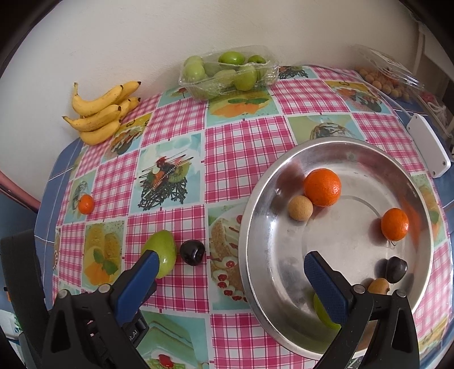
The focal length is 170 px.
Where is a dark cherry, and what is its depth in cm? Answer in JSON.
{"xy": [191, 250], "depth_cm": 16.5}
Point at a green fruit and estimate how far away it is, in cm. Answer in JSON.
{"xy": [161, 241], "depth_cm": 16.5}
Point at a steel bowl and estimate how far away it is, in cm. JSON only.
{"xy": [344, 231], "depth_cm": 15.7}
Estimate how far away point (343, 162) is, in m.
0.175
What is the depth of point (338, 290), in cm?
6.6
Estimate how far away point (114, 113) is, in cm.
28.6
